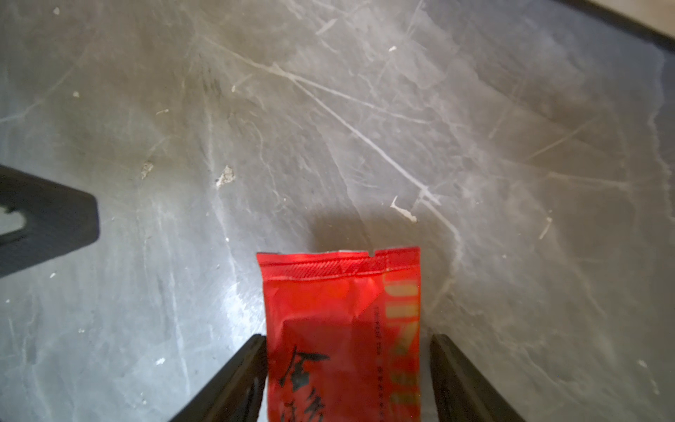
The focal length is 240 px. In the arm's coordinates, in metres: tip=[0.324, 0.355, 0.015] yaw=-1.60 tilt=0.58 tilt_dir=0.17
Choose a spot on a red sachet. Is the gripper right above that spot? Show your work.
Red sachet: at (341, 299)
Spot straight below the gripper: (346, 347)
Error right in the image: about 0.000 m
Error up in the image: about 0.021 m
Image right, in the arm's axes = (cos(yaw), sin(yaw)) = (cos(-1.60), sin(-1.60)) = (-0.029, -1.000)
Image up, in the arm's axes = (-sin(yaw), cos(yaw)) = (1.000, -0.029)
Move = error right * image right + error up * image up = 0.000 * (-0.029, -1.000) + 0.021 * (1.000, -0.029) = (0.021, -0.001) m
Target = tip + move = (0.324, 0.355) + (0.021, -0.001) = (0.345, 0.354) m
Distance to move = sqrt(0.021^2 + (-0.001)^2) = 0.021 m
Lined up (within 0.02 m)? 0.021 >= 0.02, so no
